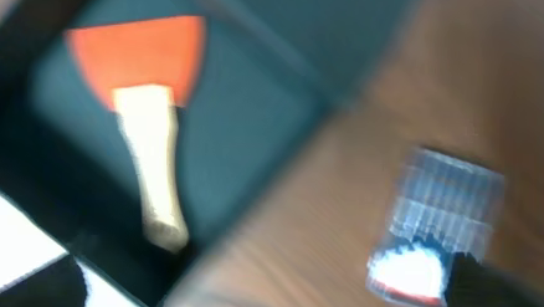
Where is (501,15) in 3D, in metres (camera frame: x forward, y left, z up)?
(0.356, -0.204, 0.123)

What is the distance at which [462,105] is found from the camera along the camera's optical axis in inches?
14.09

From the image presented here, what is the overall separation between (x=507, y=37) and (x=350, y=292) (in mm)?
265

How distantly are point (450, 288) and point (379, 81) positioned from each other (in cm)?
27.3

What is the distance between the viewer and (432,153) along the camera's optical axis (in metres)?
0.36

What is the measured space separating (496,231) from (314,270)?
0.17 m

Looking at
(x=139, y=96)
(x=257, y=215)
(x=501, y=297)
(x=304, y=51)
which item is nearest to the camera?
(x=501, y=297)

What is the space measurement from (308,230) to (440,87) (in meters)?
0.17

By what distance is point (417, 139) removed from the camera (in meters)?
0.35

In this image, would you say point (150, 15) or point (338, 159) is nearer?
point (150, 15)

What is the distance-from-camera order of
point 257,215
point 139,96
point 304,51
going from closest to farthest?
point 304,51 → point 139,96 → point 257,215

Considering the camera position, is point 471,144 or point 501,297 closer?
point 501,297

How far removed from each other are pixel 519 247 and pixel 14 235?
43.8 centimetres

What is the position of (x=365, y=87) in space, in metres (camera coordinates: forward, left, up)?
(0.347, -0.080, 0.057)

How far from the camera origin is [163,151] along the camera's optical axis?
0.32 meters

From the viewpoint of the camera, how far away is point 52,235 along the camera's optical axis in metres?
0.25

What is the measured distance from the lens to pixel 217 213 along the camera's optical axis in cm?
33.7

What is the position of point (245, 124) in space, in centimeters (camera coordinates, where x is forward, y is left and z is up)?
(33.4, 2.2, 2.4)

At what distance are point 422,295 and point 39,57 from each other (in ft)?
1.23

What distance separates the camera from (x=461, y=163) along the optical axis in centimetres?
36.1

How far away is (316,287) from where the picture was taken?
1.161ft

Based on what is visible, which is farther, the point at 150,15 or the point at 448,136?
the point at 448,136

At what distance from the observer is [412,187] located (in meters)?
0.36
